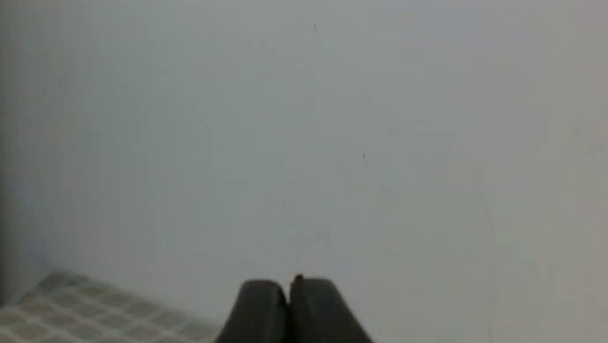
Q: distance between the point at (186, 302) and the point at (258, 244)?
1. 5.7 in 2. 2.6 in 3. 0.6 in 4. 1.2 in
1. 5.7 in
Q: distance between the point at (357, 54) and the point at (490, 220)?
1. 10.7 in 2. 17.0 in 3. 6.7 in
3. 6.7 in
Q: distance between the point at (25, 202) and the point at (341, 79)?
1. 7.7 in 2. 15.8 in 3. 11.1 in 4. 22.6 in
4. 22.6 in
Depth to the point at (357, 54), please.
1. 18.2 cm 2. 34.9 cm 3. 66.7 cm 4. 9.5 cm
3. 66.7 cm
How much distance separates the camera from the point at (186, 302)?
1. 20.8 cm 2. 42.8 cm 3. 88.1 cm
3. 88.1 cm
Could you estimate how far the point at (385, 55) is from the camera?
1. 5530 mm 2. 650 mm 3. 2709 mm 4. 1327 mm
2. 650 mm
